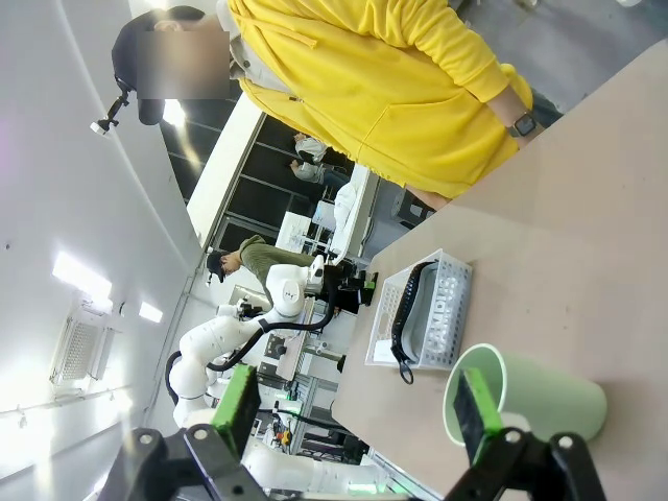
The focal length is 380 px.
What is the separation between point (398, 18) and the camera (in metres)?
0.53

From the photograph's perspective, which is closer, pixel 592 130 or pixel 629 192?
pixel 629 192

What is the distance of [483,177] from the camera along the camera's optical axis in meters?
0.75

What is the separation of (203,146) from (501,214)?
475.8 cm

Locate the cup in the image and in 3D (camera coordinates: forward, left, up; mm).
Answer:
[533, 402], at (247, -157, -106)

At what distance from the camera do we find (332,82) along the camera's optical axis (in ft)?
2.17

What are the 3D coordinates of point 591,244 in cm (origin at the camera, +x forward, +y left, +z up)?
(39.4, -32.8, 2.2)

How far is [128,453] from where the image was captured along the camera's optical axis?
82mm

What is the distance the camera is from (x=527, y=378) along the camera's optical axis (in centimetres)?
25.2

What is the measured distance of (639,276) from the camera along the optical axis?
30.1 centimetres

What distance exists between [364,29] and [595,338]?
1.899 ft

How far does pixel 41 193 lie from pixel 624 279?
3377 mm

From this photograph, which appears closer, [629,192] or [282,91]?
[629,192]

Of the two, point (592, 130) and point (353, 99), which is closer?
point (592, 130)

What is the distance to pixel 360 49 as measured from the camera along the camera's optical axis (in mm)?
597

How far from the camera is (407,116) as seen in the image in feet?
2.23

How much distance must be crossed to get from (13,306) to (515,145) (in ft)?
11.07

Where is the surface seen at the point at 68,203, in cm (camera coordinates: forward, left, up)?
(280.4, 230.0, 53.0)
